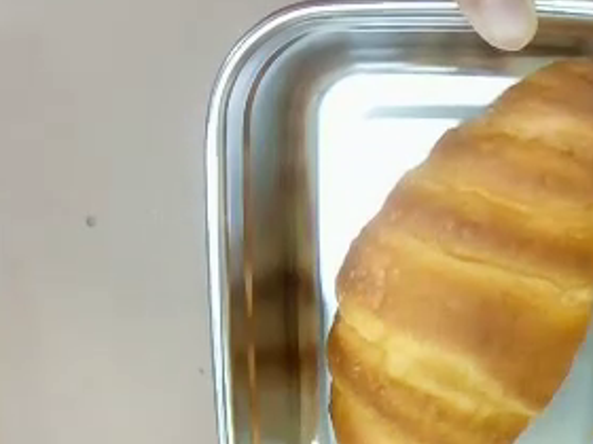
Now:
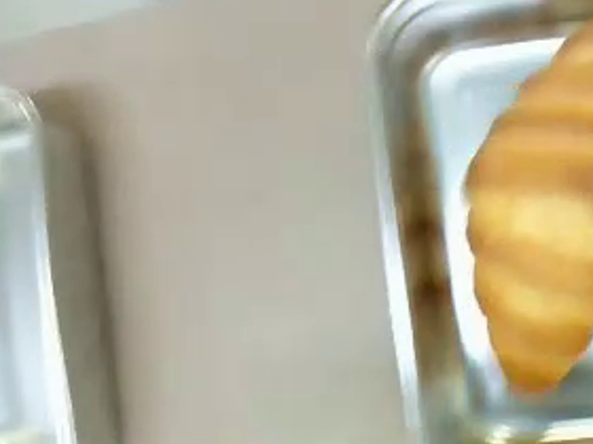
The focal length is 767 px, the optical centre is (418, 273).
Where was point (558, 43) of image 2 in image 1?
[503, 86]
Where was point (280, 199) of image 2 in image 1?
[122, 227]
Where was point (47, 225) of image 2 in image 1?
out of view
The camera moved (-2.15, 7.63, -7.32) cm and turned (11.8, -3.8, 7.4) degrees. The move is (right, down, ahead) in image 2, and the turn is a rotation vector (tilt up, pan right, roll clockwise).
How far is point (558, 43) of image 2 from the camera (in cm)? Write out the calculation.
In image 1: (503, 86)
Lens distortion: too large to triangulate
Estimated depth ≈ 28.9 cm
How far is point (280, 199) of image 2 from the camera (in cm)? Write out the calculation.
In image 1: (122, 227)
Lens distortion: too large to triangulate
Estimated depth ≈ 31.3 cm
